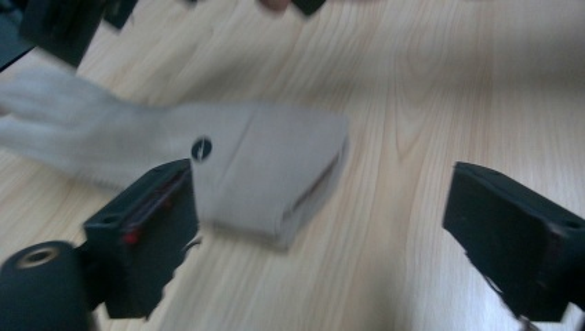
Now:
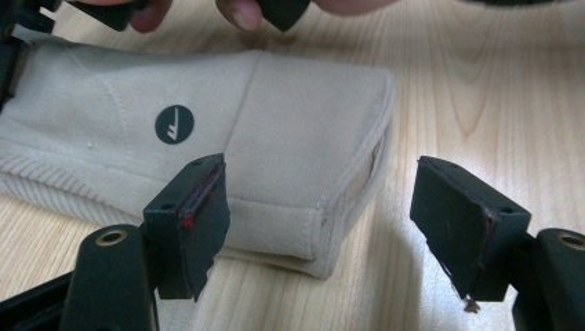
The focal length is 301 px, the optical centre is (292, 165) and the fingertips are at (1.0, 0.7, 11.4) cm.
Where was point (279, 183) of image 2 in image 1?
[261, 188]
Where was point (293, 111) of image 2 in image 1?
[278, 139]
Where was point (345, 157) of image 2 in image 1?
[306, 173]
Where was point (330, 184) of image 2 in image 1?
[293, 190]
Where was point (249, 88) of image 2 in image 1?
[249, 125]
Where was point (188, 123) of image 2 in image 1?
[209, 147]
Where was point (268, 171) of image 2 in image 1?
[255, 181]
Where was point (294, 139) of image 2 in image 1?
[276, 158]
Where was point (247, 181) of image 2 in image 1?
[240, 187]
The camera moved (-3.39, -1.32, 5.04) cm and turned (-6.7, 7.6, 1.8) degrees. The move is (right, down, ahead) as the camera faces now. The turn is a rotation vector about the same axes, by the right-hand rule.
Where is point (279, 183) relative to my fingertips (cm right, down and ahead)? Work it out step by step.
In image 1: (261, 188)
Lens distortion: small
With the camera's turn undone = (261, 188) rotated by (6.7, -7.6, -1.8) degrees = (220, 154)
Disparity in x = 220 - 279 = -59 px
Pixels from centre = 220 - 292 = -72 px
Depth = (focal length · move right - pixels from centre · move ahead) / disparity = (301 · (-3.39) - (-72) · 5.04) / (-59) = (-1020.39 - (-362.88)) / (-59) = -657.51 / (-59) = 11.1 cm
Right of the camera = (x - centre x) · depth / focal length = (279 - 292) · 11.1 / 301 = -0.5 cm
Down from the camera = (y - centre y) · depth / focal length = (183 - 165) · 11.1 / 301 = 0.7 cm
From the fingertips = (right, down, depth) - fingertips = (-0.5, 0.7, 11.1) - (1.0, 0.7, 11.4) = (-1.5, 0.0, -0.3) cm
Between the fingers? yes
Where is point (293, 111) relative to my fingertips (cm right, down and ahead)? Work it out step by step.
In image 1: (278, 139)
Lens distortion: small
With the camera's turn undone = (278, 139) rotated by (6.7, -7.6, -1.8) degrees = (235, 103)
Disparity in x = 235 - 293 = -58 px
Pixels from centre = 235 - 292 = -57 px
Depth = (focal length · move right - pixels from centre · move ahead) / disparity = (301 · (-3.39) - (-57) · 5.04) / (-58) = (-1020.39 - (-287.28)) / (-58) = -733.11 / (-58) = 12.6 cm
Right of the camera = (x - centre x) · depth / focal length = (293 - 292) · 12.6 / 301 = 0.0 cm
Down from the camera = (y - centre y) · depth / focal length = (111 - 165) · 12.6 / 301 = -2.3 cm
From the fingertips = (right, down, depth) - fingertips = (0.0, -2.3, 12.6) - (1.0, 0.7, 11.4) = (-1.0, -3.0, 1.2) cm
Between the fingers? no
